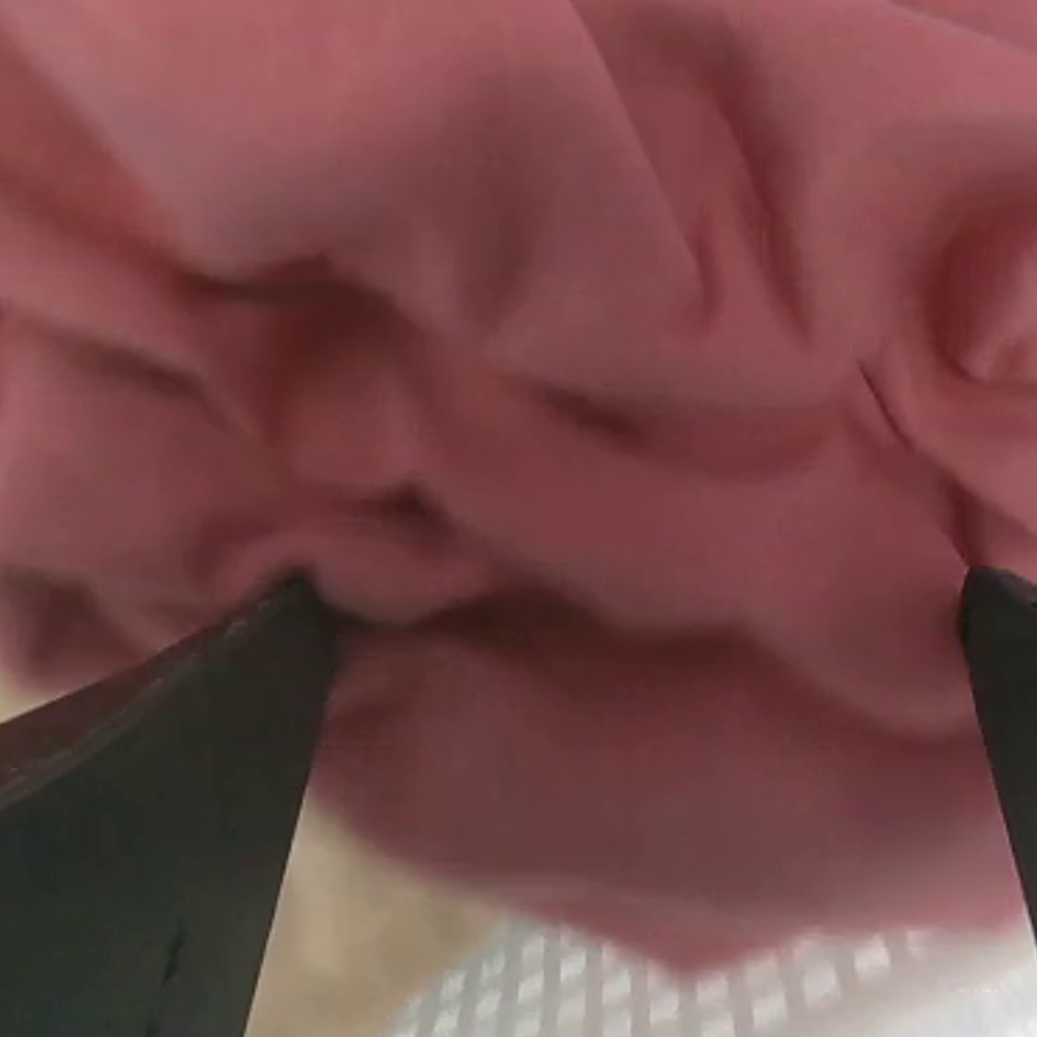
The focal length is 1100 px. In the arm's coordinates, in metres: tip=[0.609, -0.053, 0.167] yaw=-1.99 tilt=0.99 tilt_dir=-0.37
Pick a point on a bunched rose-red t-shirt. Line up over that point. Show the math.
Bunched rose-red t-shirt: pixel (598, 203)
Spot straight below the gripper: (643, 597)
Error right in the image ≈ -0.002 m
Error up in the image ≈ 0.042 m
Image right, in the arm's axes = (cos(yaw), sin(yaw)) = (cos(-1.99), sin(-1.99)) = (-0.407, -0.913)
Image up, in the arm's axes = (-sin(yaw), cos(yaw)) = (0.913, -0.407)
Move = error right × image right + error up × image up = -0.002 × (-0.407, -0.913) + 0.042 × (0.913, -0.407) = (0.039, -0.015) m
Target = tip + move = (0.609, -0.053) + (0.039, -0.015) = (0.648, -0.068) m
Length of the move = √(0.039² + (-0.015)²) = 0.042 m
Lined up to begin with (within 0.02 m)? 0.042 ≥ 0.02, so no
